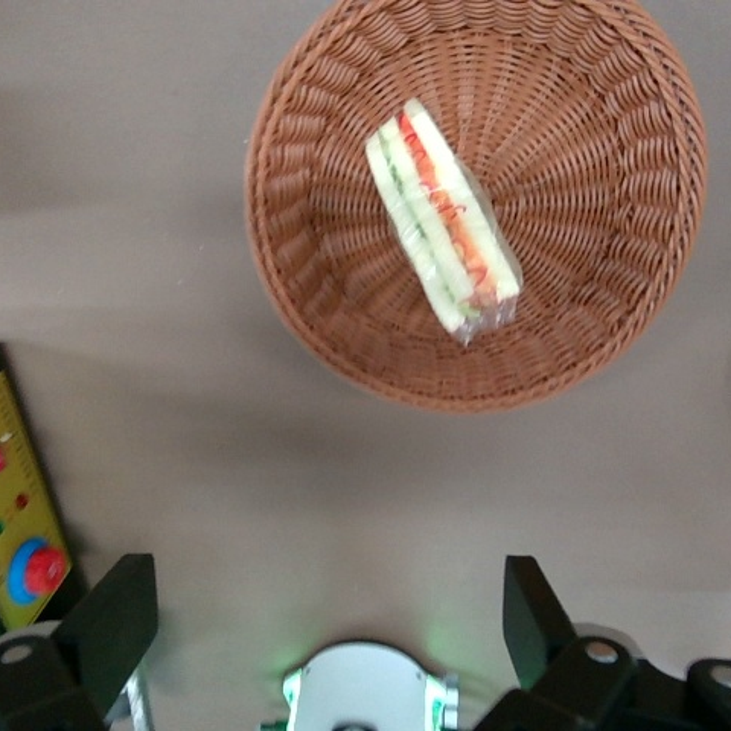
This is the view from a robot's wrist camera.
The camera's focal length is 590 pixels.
What distance lies between the round reddish-brown woven wicker basket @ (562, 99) and the tips of the gripper? No need to be exact. Answer in a sentence.
The round reddish-brown woven wicker basket sits 35 centimetres from the gripper's fingertips.
